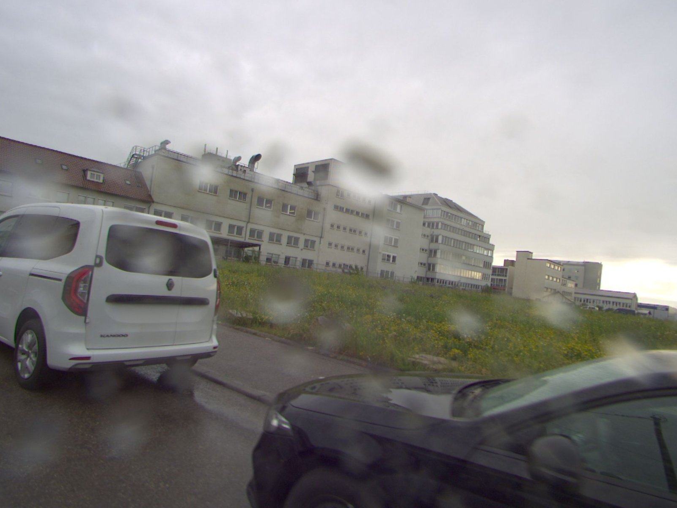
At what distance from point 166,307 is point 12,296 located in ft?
5.16

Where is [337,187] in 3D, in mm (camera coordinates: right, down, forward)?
(-206, -11296, 74650)

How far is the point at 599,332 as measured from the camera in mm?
10776

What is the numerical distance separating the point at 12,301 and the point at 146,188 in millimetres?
55374

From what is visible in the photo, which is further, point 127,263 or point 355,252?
point 355,252

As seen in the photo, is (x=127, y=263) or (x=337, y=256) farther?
(x=337, y=256)

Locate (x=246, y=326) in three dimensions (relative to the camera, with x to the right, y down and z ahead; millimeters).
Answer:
(-1929, 1442, 8684)

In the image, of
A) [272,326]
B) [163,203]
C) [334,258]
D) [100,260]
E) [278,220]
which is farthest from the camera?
[334,258]

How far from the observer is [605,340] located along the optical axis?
31.5 ft

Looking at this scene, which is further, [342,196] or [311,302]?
[342,196]

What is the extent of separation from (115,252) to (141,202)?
5365 cm

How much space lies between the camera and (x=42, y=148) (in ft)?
164

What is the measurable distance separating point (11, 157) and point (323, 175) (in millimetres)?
43908

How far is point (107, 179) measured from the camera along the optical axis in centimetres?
5159

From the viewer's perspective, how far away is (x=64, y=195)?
4721 centimetres

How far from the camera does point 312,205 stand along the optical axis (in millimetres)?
70707

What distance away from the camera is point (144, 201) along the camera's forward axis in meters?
52.8

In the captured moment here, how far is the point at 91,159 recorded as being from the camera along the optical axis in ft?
175

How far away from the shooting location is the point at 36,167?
46.4 meters

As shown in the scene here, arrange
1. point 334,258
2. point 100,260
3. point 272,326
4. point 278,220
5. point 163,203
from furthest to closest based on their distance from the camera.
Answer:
point 334,258
point 278,220
point 163,203
point 272,326
point 100,260

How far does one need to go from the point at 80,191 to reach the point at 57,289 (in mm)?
52032

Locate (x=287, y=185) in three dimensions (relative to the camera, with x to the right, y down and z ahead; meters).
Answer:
(-8.48, -10.99, 70.42)

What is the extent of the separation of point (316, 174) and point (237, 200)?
19.7 meters
